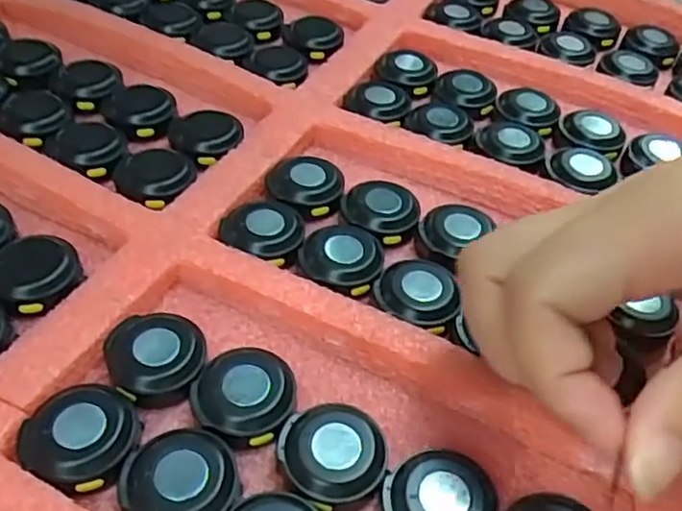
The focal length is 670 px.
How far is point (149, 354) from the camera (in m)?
0.201
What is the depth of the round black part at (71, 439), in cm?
18.6
